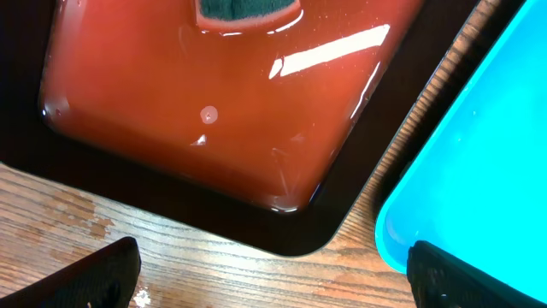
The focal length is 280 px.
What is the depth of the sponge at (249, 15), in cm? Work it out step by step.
True size ≈ 4.8 cm
Endpoints: (197, 15), (286, 15)
Apparent size = 286 − 197 = 89 px
Distance = focal length × true size / apparent size = 280 × 4.8 / 89 = 15.1 cm
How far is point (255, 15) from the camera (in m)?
0.15
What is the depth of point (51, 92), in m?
0.15
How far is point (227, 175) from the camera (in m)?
0.18
